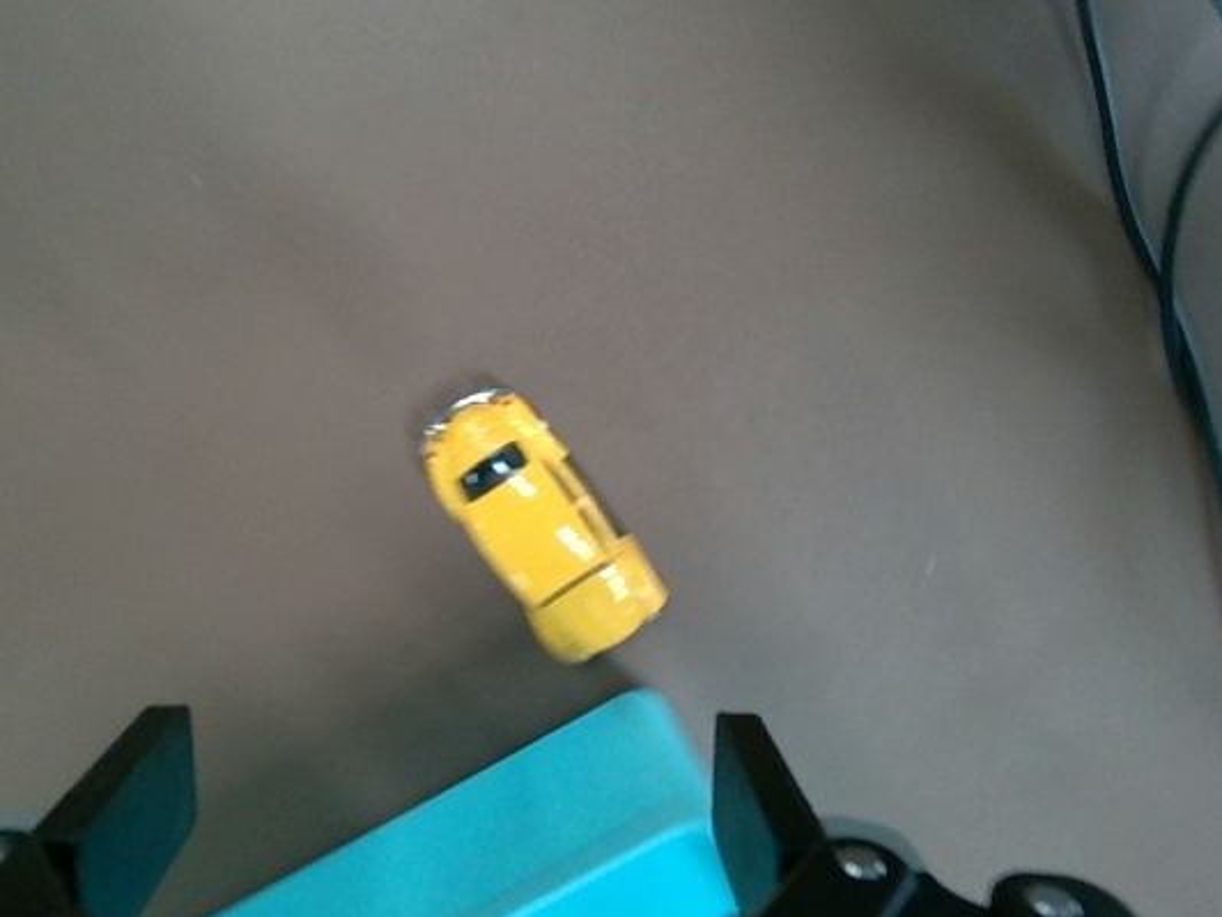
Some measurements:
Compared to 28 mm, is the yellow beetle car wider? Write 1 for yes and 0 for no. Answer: 1
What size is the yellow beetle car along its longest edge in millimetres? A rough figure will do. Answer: I'd put the yellow beetle car at 105 mm.
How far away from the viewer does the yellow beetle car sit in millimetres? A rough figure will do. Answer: Roughly 308 mm from the viewpoint.
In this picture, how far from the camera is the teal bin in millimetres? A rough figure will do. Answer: The camera is 281 mm from the teal bin.
